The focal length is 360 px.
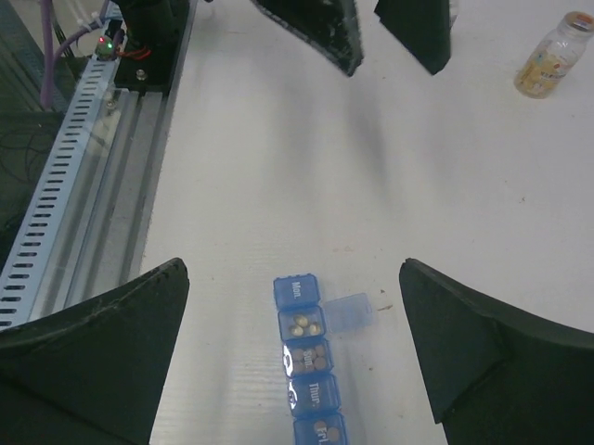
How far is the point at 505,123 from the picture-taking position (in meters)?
0.467

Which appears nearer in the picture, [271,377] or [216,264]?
[271,377]

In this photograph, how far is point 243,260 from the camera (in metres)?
0.354

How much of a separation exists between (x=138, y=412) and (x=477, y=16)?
70.9 cm

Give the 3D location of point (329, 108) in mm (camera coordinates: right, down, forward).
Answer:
(40, -150, 461)

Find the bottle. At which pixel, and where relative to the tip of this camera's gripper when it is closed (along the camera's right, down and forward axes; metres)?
(552, 56), offset (0.323, -0.232, 0.303)

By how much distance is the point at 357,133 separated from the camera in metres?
0.442

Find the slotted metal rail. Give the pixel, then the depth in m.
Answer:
(83, 167), 0.401 m

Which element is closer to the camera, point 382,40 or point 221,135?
point 221,135

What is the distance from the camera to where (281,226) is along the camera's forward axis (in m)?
0.374

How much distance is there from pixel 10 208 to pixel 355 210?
36.84 inches

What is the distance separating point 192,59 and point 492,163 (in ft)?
1.349

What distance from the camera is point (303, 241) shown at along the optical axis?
0.367 m

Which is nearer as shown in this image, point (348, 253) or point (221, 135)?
point (348, 253)

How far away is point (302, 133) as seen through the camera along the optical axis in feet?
1.430

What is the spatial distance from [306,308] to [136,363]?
22.0 cm

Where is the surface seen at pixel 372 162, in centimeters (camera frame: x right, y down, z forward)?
(8.7, -7.3, 42.2)

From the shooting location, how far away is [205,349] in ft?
1.025

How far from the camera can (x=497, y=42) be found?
1.816 ft
